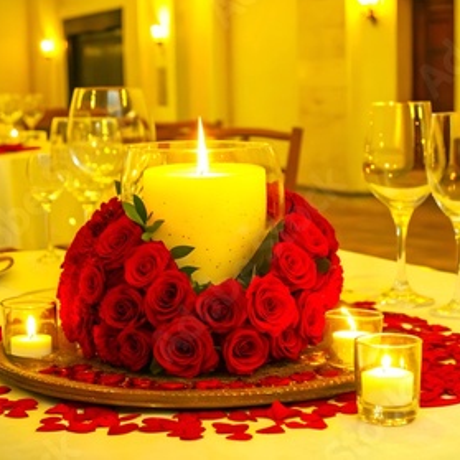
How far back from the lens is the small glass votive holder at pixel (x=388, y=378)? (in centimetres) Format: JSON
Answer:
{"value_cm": 139.2}
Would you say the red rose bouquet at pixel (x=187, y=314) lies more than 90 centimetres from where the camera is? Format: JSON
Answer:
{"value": true}
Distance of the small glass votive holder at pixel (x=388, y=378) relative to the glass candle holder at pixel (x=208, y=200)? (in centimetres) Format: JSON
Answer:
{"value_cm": 25.2}
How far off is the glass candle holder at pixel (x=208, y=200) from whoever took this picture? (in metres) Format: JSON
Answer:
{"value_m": 1.535}
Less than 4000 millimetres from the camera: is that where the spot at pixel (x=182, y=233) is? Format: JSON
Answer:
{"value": true}
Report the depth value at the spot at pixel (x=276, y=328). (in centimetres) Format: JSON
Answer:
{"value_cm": 149.2}
